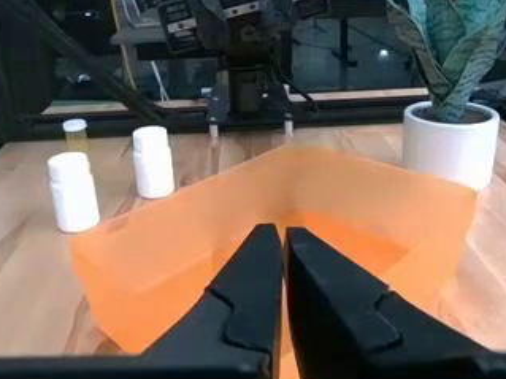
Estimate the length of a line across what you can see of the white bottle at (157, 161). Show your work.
True span ≈ 4.0 cm
Opposite edges: (134, 164), (171, 160)
Apparent span = sqrt((171 - 134)^2 + (164 - 160)^2) = 37 px
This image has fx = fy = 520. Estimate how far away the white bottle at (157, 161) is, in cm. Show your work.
Distance from the camera = focal length * true span / apparent span = 520 * 4.0 / 37 = 56.2 cm
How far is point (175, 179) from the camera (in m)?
0.589
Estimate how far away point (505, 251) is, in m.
0.422
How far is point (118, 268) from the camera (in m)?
0.369
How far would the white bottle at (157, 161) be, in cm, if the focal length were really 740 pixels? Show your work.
Distance from the camera = focal length * true span / apparent span = 740 * 4.0 / 37 = 80.0 cm
